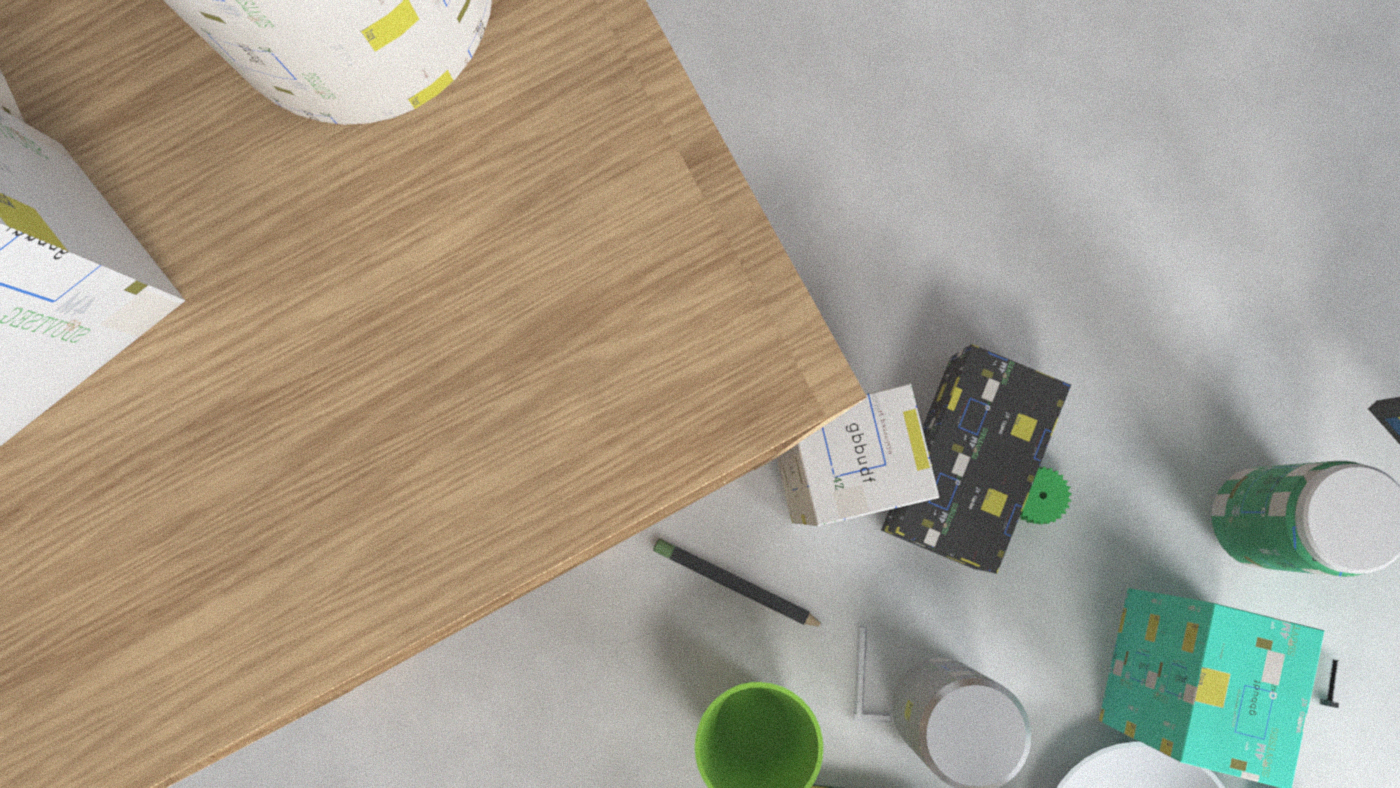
Which has the lower depth value, the box at [1212, 685] or the pencil at [735, 583]? the box
Which has the lower depth value, the can at [961, 724] or the spot at [251, 428]? the spot at [251, 428]
Which has the lower depth value, the spot at [1141, 430] or the spot at [270, 237]? the spot at [270, 237]
Which has the lower depth value, the spot at [794, 223] or the spot at [582, 37]? the spot at [582, 37]
depth of the spot at [1100, 711] 0.958 m
So how far away from us is the spot at [1185, 346] in this picture? 0.979 m
Not the pixel distance, the real one: how far is the box at [1212, 685] from the can at [961, 724]? 0.141 m
distance from the spot at [1141, 430] to the pencil at [735, 583]? 0.295 m
